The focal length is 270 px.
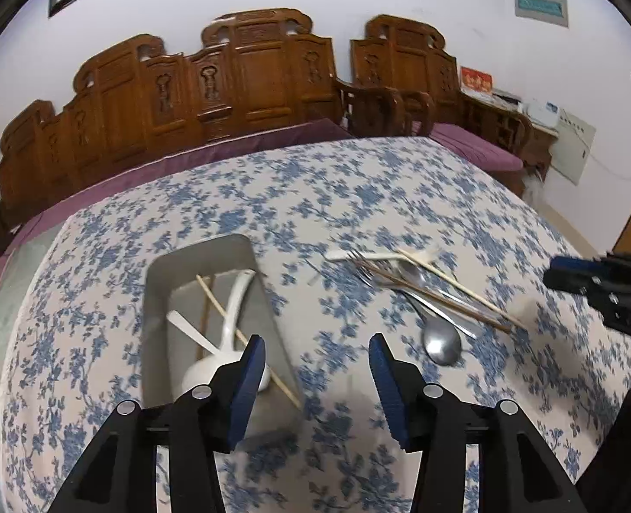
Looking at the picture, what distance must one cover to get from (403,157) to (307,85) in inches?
32.13

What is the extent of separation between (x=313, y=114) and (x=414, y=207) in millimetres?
974

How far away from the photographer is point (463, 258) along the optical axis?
323mm

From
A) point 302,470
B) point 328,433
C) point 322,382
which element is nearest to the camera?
point 302,470

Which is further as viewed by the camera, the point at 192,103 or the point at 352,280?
the point at 192,103

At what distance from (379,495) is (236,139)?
4.008 feet

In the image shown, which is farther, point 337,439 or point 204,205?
point 204,205

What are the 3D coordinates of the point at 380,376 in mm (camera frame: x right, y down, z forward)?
(26, 48, 98)

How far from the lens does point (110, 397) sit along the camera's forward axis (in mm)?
187

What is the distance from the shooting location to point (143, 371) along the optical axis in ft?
0.542

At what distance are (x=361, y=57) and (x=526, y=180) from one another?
1199mm

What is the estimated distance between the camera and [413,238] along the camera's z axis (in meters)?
0.353

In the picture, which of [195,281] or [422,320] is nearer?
[422,320]

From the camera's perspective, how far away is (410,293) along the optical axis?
0.275m

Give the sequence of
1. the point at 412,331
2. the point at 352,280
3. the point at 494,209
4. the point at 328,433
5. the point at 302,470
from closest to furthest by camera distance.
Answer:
1. the point at 302,470
2. the point at 328,433
3. the point at 412,331
4. the point at 352,280
5. the point at 494,209

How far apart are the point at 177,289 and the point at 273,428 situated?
0.200 meters

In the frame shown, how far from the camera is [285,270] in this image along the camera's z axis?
12.42 inches

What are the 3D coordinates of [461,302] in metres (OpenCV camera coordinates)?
(0.167, 0.051, 0.270)

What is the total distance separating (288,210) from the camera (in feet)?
1.347

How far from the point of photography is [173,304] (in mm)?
276

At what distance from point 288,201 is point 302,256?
13.8 centimetres

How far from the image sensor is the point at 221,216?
407 millimetres

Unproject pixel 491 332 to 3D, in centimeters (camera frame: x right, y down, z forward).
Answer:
(19.3, 8.0, 23.6)
